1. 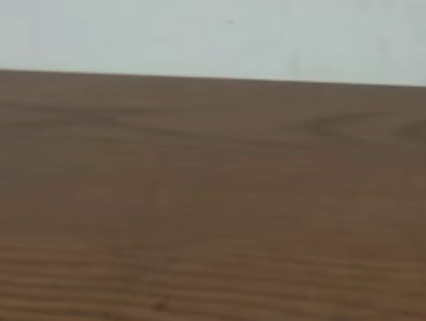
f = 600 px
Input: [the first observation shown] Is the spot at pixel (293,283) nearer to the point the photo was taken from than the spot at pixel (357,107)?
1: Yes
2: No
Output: 1: Yes
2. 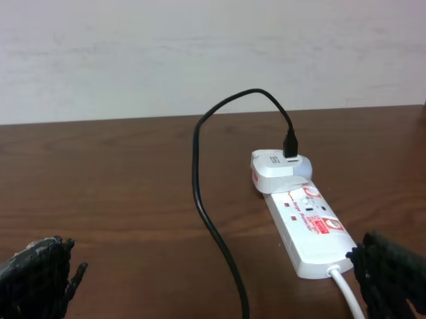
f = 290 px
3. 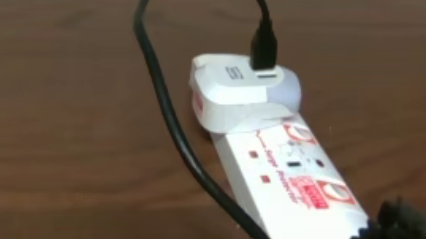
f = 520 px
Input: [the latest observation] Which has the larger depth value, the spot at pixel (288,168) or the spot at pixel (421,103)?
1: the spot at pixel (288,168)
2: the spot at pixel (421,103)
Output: 2: the spot at pixel (421,103)
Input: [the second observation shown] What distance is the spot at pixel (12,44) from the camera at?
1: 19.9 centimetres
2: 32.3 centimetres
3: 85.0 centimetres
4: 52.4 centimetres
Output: 4: 52.4 centimetres
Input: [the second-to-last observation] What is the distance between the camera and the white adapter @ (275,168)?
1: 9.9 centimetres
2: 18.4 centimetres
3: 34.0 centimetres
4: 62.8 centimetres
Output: 3: 34.0 centimetres
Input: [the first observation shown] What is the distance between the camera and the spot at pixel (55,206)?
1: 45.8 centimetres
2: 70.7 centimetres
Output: 1: 45.8 centimetres
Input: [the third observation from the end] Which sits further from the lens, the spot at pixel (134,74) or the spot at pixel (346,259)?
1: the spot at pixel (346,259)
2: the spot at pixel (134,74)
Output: 2: the spot at pixel (134,74)
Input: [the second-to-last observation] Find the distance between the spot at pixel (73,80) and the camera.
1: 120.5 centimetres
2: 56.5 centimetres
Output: 2: 56.5 centimetres
